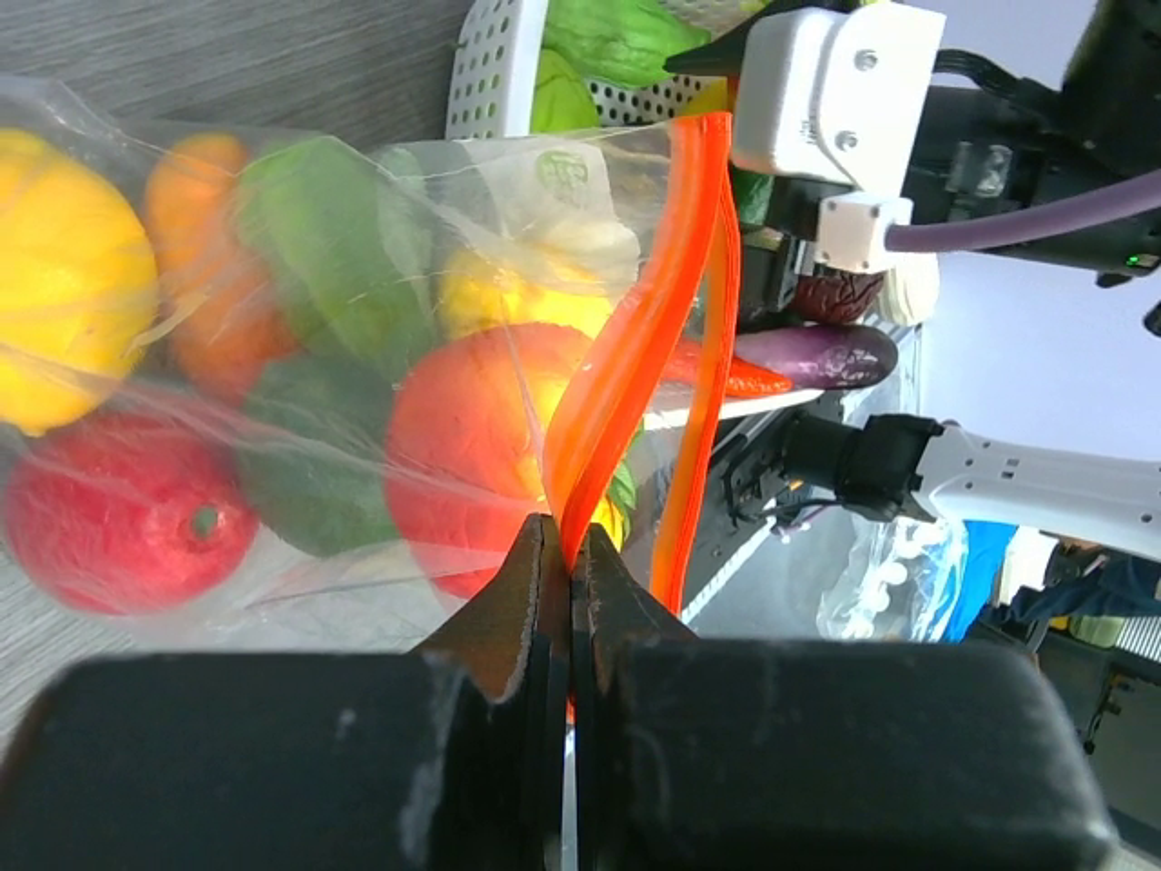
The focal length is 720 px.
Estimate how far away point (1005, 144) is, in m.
0.240
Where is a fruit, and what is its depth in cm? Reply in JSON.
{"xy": [78, 271], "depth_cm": 22.0}
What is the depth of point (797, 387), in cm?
47.3
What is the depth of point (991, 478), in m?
0.519
